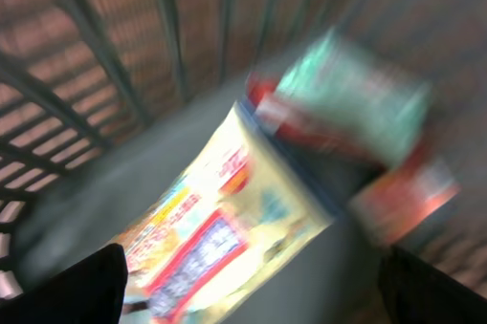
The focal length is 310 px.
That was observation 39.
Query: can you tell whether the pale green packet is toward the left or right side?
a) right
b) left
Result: a)
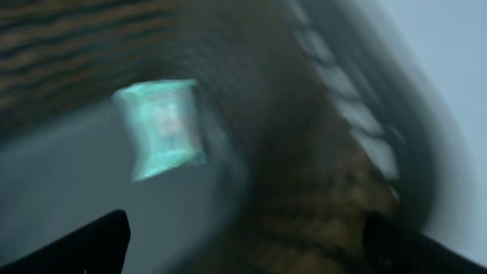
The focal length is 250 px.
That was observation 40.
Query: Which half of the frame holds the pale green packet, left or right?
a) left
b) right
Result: a)
